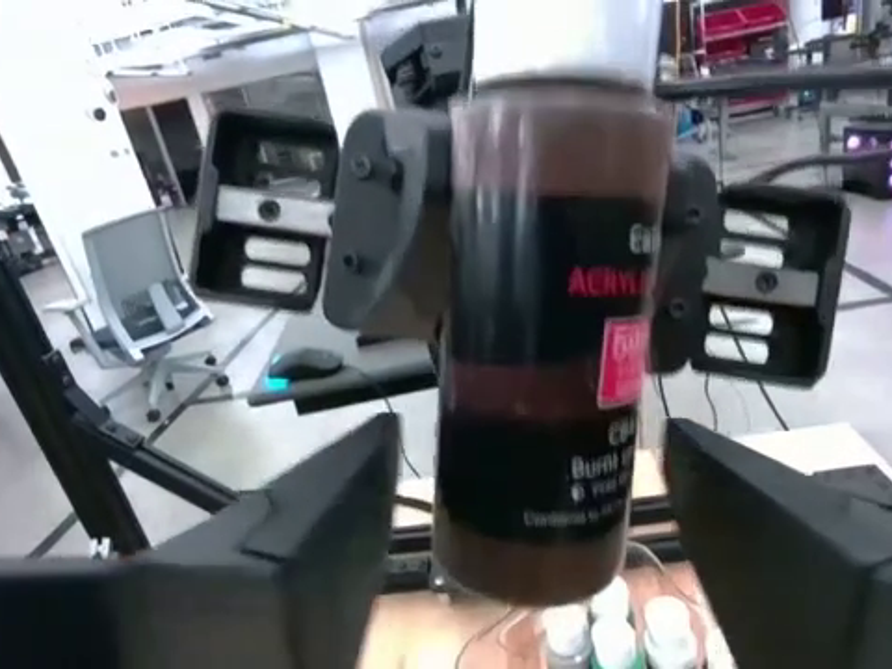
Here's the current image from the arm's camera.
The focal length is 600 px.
Give the fingertip-relative position of the brown paint bottle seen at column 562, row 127, gripper frame. I need it in meters. Answer in JSON. Positive means right and down and forward. Answer: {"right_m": 0.001, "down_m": -0.054, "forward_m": -0.004}
Does the robot need to move its hand up or down, as its camera sees things, to point at the white cap seen at column 599, row 43? Answer in JSON. Answer: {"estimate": "up"}
Distance of the white cap seen at column 599, row 43 from the lens? I need it in meters. Answer in JSON. Answer: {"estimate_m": 0.089}
Tell me the sideways offset of the white cap seen at column 599, row 43 relative to the end effector. I need it in meters. Answer in JSON. Count right as positive. Answer: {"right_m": 0.007}
